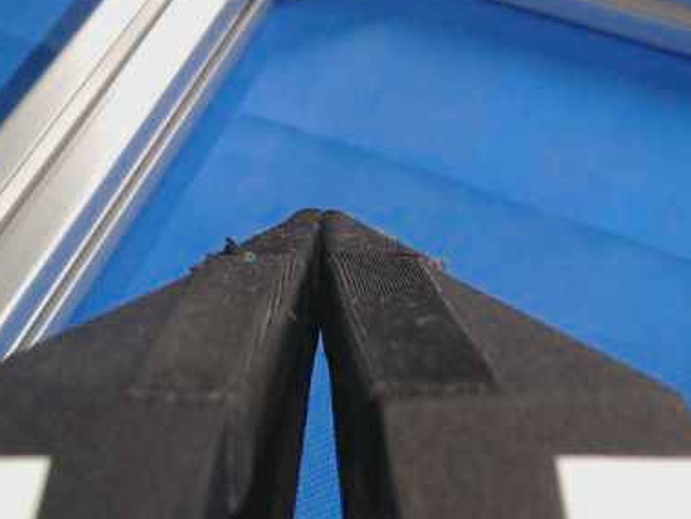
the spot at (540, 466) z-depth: 6.5 centimeters
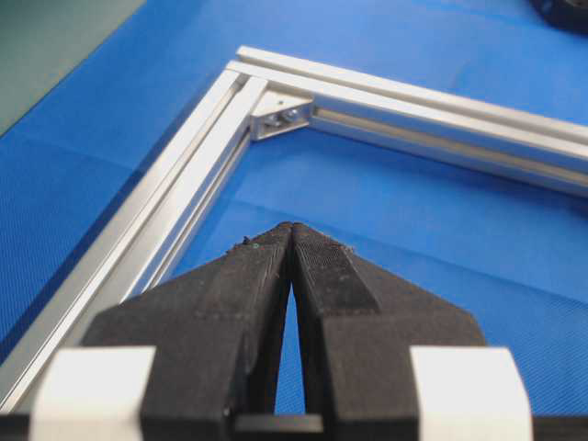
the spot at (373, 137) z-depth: 35.2 centimeters
